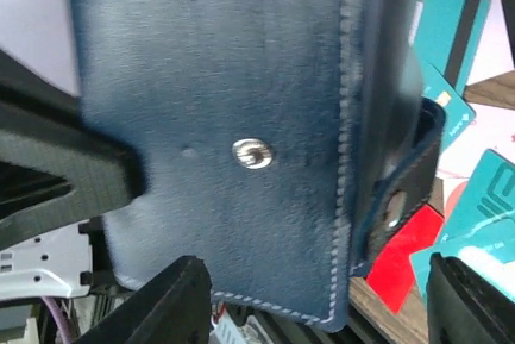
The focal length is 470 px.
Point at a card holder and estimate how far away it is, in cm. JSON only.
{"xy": [233, 50], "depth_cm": 10.0}
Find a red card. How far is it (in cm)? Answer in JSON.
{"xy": [391, 276], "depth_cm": 34.1}
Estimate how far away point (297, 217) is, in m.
0.115
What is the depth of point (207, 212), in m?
0.122
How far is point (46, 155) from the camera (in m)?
0.116
